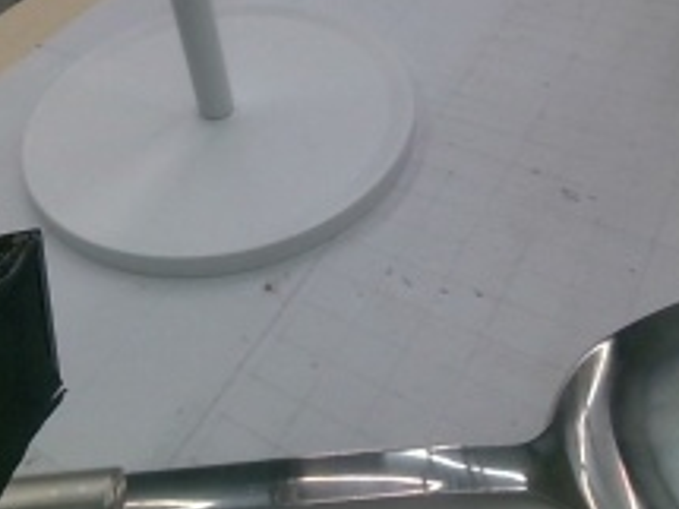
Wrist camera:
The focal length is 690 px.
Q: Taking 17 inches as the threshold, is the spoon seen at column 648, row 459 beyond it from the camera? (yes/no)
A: no
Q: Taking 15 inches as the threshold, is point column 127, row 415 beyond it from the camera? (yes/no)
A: no
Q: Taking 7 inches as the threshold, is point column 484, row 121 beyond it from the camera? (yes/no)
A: yes
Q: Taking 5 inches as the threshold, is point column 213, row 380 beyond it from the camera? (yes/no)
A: yes
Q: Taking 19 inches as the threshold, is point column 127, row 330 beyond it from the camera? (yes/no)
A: no
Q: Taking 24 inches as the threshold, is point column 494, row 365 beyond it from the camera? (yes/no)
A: no
